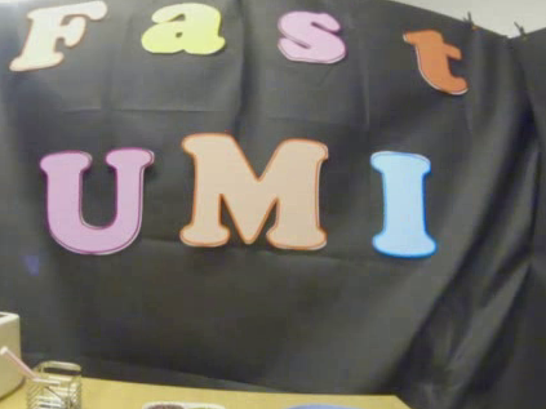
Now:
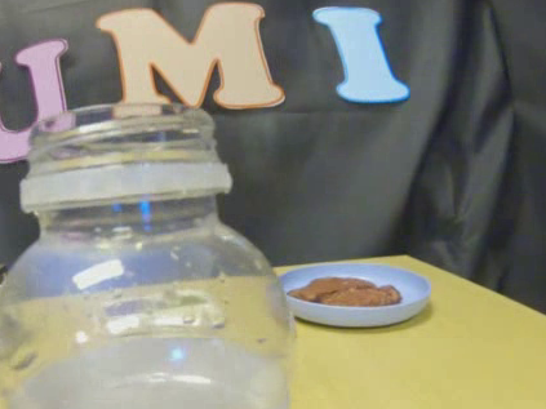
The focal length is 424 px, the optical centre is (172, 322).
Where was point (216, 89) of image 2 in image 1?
[270, 228]
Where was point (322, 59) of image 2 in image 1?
[367, 207]
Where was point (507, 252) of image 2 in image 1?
[489, 394]
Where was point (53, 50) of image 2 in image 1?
[140, 160]
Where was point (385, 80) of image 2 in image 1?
[417, 234]
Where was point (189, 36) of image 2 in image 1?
[258, 171]
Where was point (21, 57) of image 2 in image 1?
[110, 158]
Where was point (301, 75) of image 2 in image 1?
[345, 221]
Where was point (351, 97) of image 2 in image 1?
[383, 249]
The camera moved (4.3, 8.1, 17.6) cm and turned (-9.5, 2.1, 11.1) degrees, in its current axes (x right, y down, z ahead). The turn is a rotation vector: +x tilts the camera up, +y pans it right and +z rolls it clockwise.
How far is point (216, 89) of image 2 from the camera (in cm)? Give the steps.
Match in image 1: (270, 228)
Lens distortion: too large to triangulate
Estimated depth ≈ 69.0 cm
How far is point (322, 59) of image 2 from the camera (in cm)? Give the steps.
Match in image 1: (367, 207)
Lens distortion: too large to triangulate
Estimated depth ≈ 64.2 cm
